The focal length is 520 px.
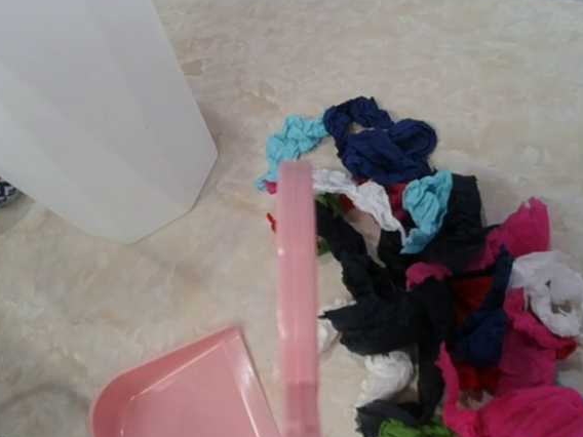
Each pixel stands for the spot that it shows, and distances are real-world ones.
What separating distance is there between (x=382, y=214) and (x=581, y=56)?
0.823 feet

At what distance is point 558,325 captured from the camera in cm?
27.9

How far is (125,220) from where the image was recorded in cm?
43.3

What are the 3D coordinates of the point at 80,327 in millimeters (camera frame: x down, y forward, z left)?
(96, 435, 185)

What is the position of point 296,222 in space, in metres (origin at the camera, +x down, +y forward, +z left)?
(0.001, 0.133, -0.001)

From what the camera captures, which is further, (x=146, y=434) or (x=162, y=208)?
(x=162, y=208)

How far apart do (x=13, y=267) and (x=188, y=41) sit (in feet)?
1.076

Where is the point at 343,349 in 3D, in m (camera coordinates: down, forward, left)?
(0.090, 0.355, -0.036)

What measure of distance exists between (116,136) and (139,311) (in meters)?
0.150

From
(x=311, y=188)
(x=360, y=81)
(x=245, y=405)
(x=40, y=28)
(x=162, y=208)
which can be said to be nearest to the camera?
(x=311, y=188)

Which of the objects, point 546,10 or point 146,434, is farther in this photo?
point 546,10

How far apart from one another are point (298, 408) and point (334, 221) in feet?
0.896

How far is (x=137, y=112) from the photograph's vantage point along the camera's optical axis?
0.365m

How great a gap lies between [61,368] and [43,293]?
0.086 metres

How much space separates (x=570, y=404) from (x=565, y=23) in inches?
14.46

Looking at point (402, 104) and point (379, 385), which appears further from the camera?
point (402, 104)

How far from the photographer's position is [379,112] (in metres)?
0.444

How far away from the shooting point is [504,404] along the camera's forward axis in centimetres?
26.2

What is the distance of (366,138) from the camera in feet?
1.311

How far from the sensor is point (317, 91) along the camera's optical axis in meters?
0.494

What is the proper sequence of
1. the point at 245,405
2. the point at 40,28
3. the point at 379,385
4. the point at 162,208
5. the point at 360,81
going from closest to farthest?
the point at 40,28, the point at 379,385, the point at 245,405, the point at 162,208, the point at 360,81

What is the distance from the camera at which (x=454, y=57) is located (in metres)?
0.463

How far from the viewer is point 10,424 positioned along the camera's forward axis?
0.406m
